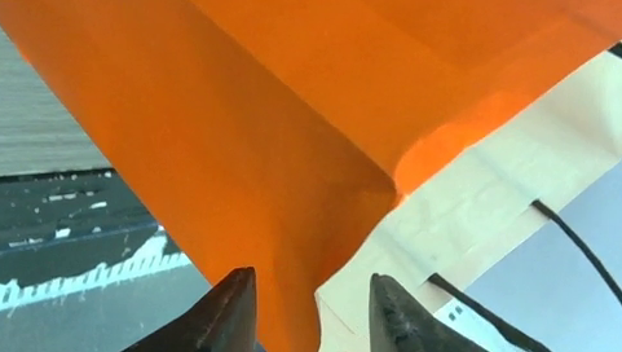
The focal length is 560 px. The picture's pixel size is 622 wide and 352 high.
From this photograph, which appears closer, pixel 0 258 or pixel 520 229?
pixel 520 229

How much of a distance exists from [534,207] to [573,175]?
32 mm

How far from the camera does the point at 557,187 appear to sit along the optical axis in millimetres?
263

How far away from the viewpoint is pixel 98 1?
0.169m

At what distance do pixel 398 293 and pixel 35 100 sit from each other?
30.5 centimetres

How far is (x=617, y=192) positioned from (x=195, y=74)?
0.737 meters

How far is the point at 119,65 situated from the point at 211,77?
0.170 feet

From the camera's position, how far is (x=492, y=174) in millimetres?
263

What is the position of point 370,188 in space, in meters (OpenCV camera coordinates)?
(0.011, 0.002, 0.107)

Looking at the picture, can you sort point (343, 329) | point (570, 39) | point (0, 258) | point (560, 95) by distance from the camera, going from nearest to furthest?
1. point (570, 39)
2. point (343, 329)
3. point (560, 95)
4. point (0, 258)

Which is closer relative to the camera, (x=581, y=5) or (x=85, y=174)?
(x=581, y=5)

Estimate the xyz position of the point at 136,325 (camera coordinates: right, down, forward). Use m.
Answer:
(-0.184, 0.158, 0.582)

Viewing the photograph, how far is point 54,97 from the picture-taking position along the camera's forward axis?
35.7cm

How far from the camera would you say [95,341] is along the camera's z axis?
547 mm

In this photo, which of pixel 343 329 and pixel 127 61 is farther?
pixel 343 329

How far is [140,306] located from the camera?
564 mm

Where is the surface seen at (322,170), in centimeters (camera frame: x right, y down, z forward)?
(0.2, -0.1, 11.6)

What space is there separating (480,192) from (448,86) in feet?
0.496

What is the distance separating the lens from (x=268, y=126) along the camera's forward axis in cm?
12.6

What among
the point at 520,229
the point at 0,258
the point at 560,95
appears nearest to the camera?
the point at 520,229

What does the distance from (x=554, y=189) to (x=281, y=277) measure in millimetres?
173

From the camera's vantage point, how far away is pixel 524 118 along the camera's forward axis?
0.943 feet

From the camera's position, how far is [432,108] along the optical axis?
0.110 meters
